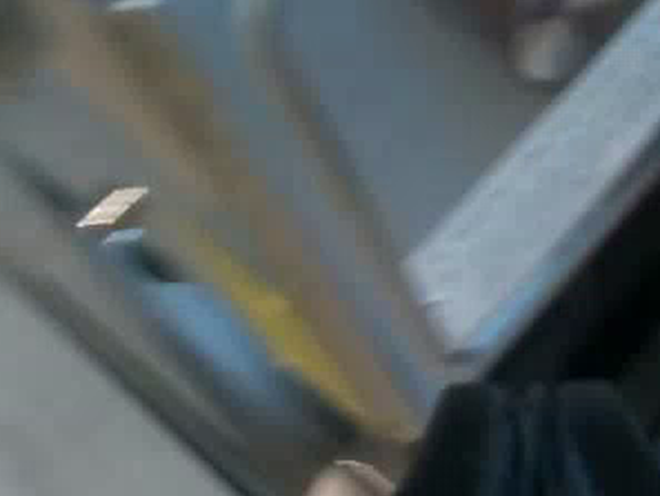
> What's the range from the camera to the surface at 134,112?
Roughly 15.5 centimetres.
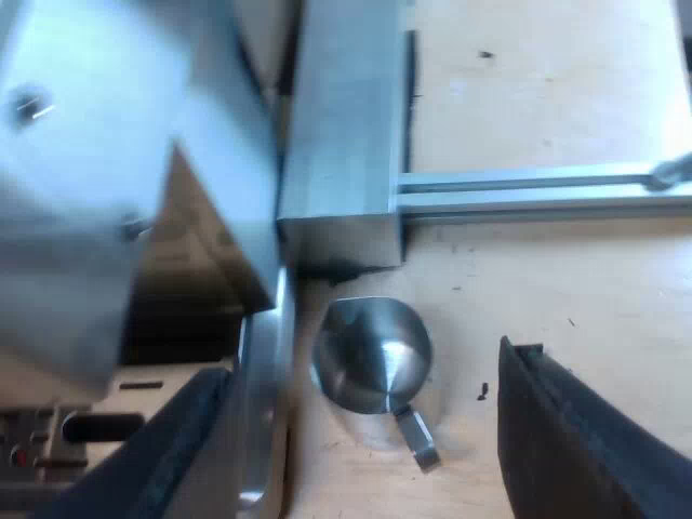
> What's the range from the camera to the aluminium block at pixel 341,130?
Roughly 47.2 centimetres.
